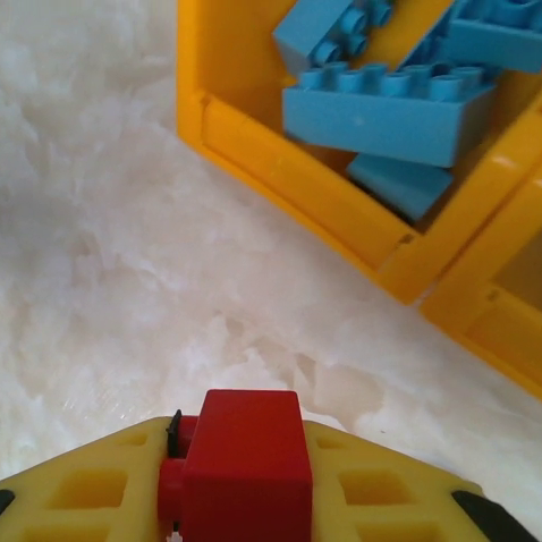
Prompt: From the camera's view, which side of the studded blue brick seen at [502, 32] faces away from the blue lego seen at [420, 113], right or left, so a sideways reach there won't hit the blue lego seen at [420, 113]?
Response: Right.

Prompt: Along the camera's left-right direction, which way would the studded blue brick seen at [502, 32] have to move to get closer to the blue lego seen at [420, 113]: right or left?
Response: Left.

